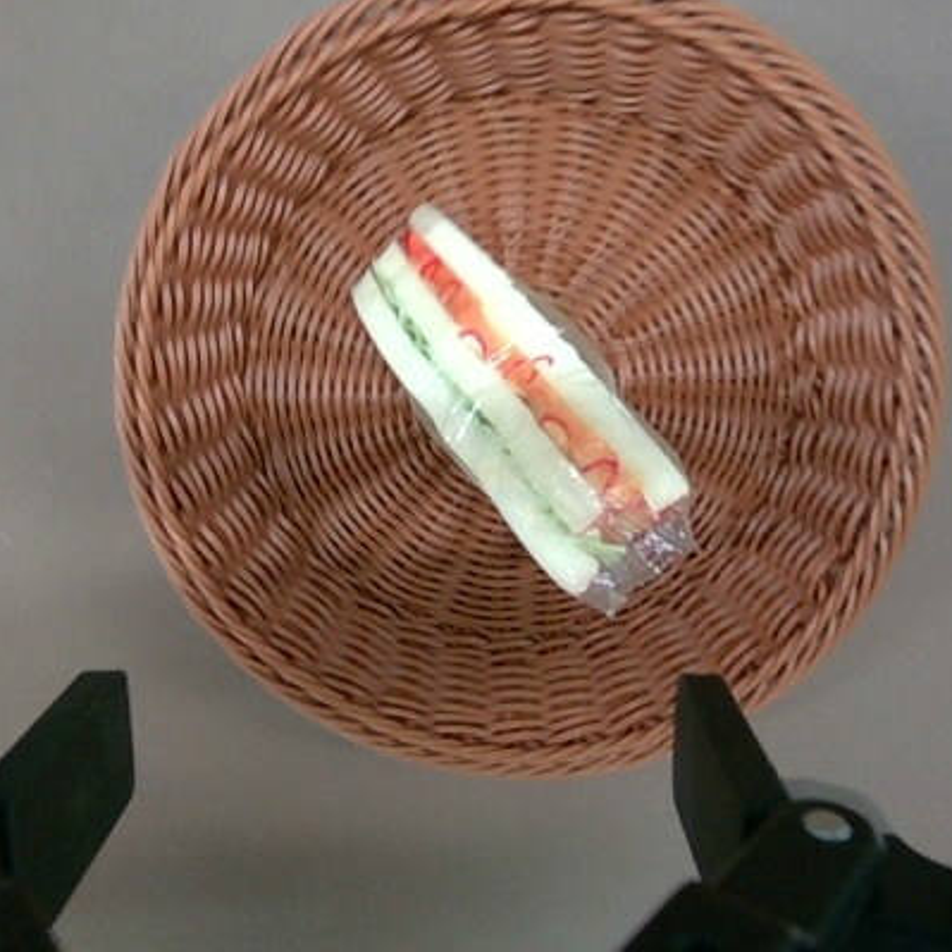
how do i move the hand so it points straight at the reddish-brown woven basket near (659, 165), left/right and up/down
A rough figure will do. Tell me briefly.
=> Approximately 82 mm to the right and 105 mm up.
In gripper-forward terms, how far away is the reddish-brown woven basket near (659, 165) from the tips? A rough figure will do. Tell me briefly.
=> Approx. 208 mm.
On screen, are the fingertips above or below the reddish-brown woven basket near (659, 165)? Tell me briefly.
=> In the picture, the fingertips are below the reddish-brown woven basket near (659, 165).
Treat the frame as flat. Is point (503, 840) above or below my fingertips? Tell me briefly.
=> Point (503, 840) appears below the fingertips in the frame.
